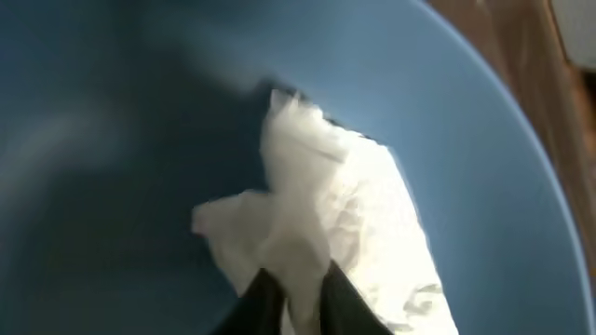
Input: Find the depth of pixel (422, 246). I need it in inches.
Output: 4
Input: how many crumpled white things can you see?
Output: there's just one.
Input: How far off is pixel (453, 176) from whoever took this picture? I need it in inches.
Output: 4
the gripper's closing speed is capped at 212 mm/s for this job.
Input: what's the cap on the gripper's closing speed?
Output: it's capped at 212 mm/s.
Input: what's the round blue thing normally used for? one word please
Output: food
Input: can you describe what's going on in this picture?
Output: a crumpled white piece of something like tissue or cloth is lying on a smooth, round blue dish. dark gripper tips poke in at the bottom edge, and there's a bit of brown surface at the upper right. the whole shot is pretty blurry.
